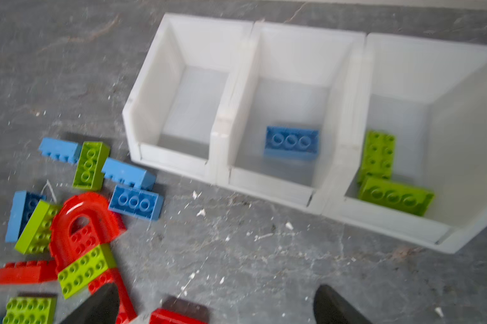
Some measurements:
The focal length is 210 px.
Cropping away the upper part of the picture bit by bit, which of the red arch @ 83,226 or the blue brick @ 291,142 is the last to remain? Answer: the red arch
Would the red arch @ 83,226 be cut away before the middle if you cropped the photo bit by bit from its left side? Answer: yes
If a tool sweeps the red arch @ 83,226 rightward in the camera image, does the red arch @ 83,226 get closer to the blue brick @ 291,142? Answer: yes
Viewing this photo on a small screen that starts at the top and scrolls down, which of the red arch @ 83,226 or the blue brick @ 291,142 comes into view first? Answer: the blue brick
